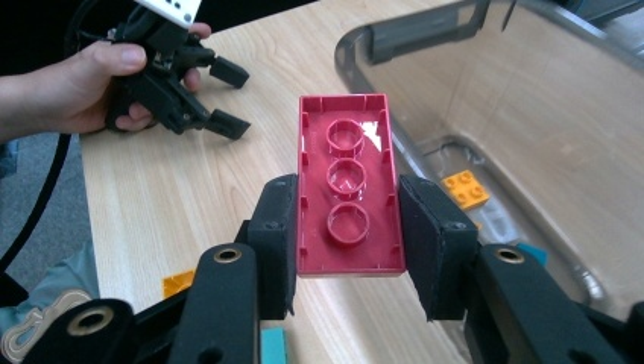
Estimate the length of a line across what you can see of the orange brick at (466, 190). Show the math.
Real span ~ 3.3 cm
Edges: (454, 174), (478, 206)
Span in the image = sqrt((478 - 454)**2 + (206 - 174)**2) = 40 px
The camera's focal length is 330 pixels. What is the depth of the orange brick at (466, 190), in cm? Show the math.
Depth = focal length * real span / span in the image = 330 * 3.3 / 40 = 27.2 cm
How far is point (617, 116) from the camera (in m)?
0.209
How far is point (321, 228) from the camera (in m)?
0.099
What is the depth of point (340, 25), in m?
0.455
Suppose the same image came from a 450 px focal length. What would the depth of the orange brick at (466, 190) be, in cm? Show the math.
Depth = focal length * real span / span in the image = 450 * 3.3 / 40 = 37.1 cm
